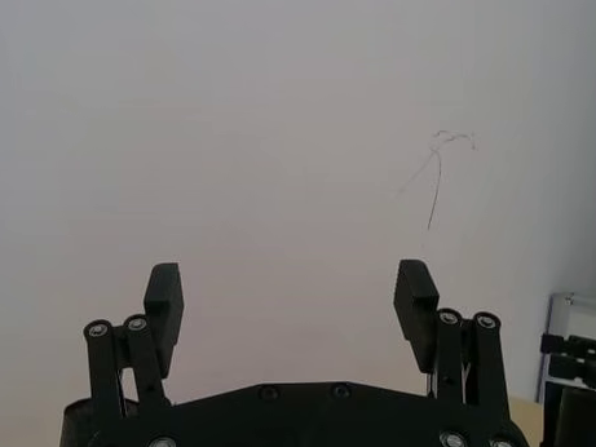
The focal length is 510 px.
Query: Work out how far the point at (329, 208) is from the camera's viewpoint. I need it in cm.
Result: Depth: 59.1 centimetres.
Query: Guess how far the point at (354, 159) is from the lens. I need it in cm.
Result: I'd estimate 61.3 centimetres.
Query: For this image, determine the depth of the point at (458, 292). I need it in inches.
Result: I'd estimate 30.8 inches.
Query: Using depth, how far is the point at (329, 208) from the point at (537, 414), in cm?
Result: About 41.7 centimetres apart.
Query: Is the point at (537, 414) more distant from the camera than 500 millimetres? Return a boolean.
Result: True
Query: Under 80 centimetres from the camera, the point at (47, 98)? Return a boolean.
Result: True
